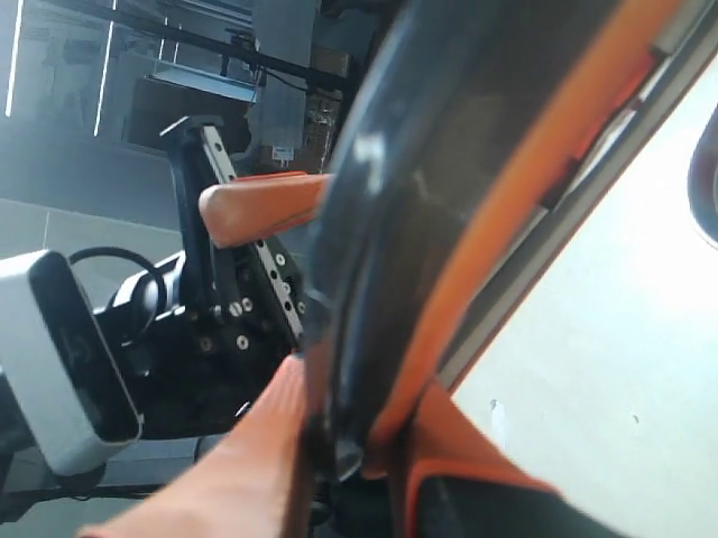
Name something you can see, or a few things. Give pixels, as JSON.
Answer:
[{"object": "orange seal", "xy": [527, 192]}]

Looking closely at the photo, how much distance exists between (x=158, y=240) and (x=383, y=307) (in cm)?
161.2

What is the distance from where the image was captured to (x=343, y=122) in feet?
6.337

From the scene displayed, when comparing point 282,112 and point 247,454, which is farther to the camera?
point 282,112

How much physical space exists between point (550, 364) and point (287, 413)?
37.6cm

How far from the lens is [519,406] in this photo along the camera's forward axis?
1.461 feet

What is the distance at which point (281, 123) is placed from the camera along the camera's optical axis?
1.953 m

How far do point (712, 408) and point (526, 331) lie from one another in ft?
0.580

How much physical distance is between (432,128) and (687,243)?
0.323 meters

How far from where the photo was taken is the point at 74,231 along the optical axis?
1.506 m

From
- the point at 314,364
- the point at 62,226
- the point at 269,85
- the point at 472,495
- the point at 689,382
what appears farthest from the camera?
the point at 269,85

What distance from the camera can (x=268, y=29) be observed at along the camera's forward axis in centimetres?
188.3

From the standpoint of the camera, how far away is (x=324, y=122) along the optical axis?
6.336ft

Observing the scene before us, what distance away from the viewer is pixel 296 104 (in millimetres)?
1909

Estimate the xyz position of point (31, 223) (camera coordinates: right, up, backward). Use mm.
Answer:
(-838, 57, -1439)

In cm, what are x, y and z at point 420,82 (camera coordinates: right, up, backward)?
(0.7, 1.9, -6.3)

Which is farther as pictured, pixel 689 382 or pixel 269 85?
pixel 269 85

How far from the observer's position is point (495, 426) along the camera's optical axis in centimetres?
47.1
